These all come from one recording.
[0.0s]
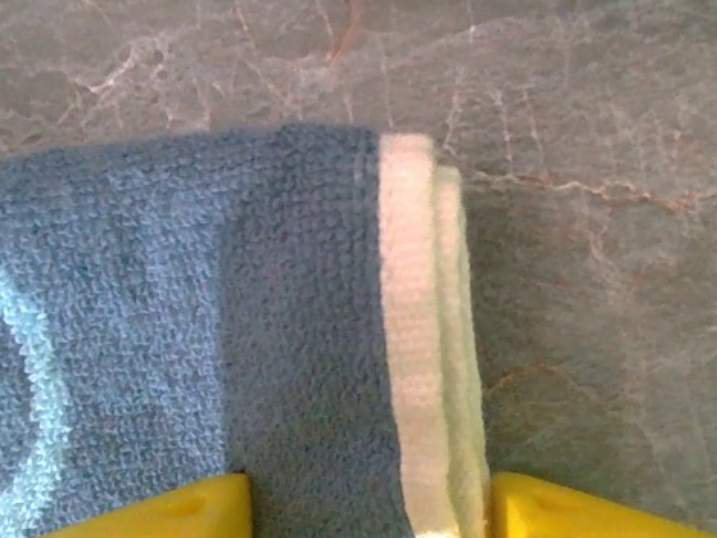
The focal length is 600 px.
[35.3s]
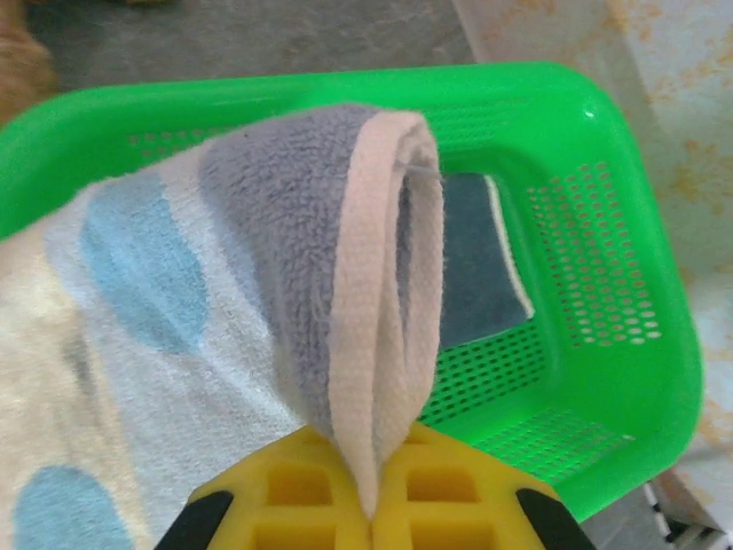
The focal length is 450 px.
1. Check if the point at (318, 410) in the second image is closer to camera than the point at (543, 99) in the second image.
Yes
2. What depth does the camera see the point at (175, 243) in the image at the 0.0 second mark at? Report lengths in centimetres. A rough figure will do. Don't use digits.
Eight centimetres
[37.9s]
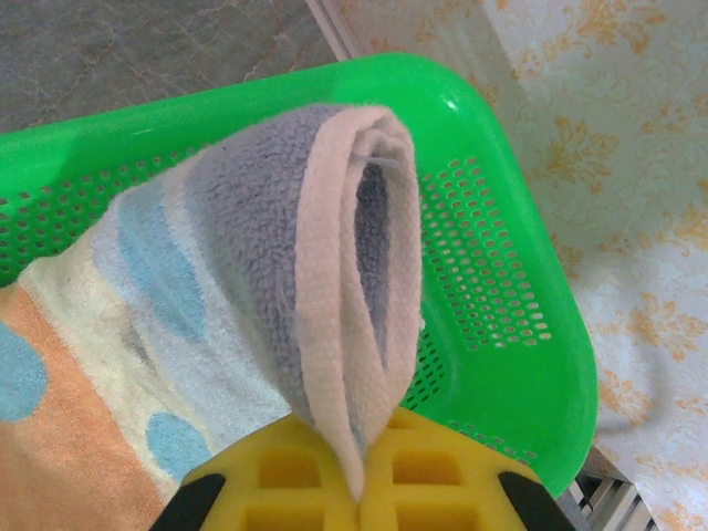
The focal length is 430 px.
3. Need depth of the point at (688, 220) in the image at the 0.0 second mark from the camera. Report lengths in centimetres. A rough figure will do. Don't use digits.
Eight centimetres
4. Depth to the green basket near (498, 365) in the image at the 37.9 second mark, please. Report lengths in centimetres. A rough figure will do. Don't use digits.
Thirty-one centimetres
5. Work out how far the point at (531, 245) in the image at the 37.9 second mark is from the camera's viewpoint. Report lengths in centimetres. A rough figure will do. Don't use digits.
Twenty-six centimetres
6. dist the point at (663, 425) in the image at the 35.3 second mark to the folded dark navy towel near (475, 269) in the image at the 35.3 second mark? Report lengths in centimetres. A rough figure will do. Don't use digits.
Sixteen centimetres
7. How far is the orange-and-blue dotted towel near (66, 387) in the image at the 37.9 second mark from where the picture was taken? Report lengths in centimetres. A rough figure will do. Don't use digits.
Seventeen centimetres
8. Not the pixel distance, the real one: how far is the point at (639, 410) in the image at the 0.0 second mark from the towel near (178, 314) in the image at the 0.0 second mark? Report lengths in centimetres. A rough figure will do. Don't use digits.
Seven centimetres
